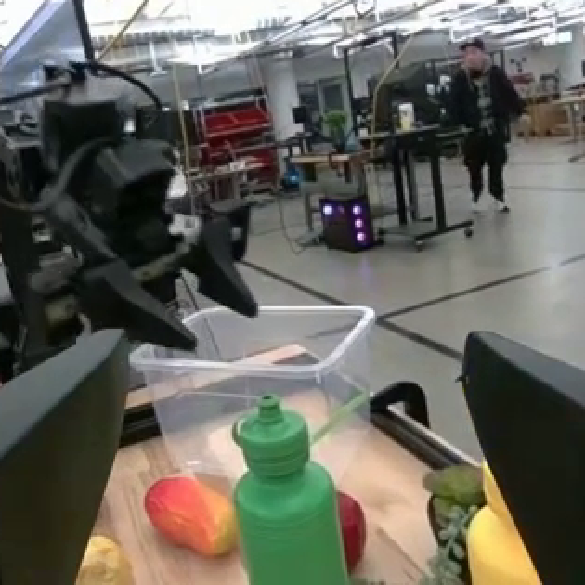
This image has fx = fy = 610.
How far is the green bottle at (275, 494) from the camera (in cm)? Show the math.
Real span: about 7.0 cm
Opposite edges: (234, 500), (333, 486)
Span in pixels = sqrt((333 - 234)^2 + (500 - 486)^2) = 100 px
Distance = focal length * real span / span in pixels = 610 * 7.0 / 100 = 42.7 cm
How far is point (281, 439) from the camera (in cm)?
40.2
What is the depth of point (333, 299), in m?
4.141
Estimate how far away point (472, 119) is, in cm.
484.3
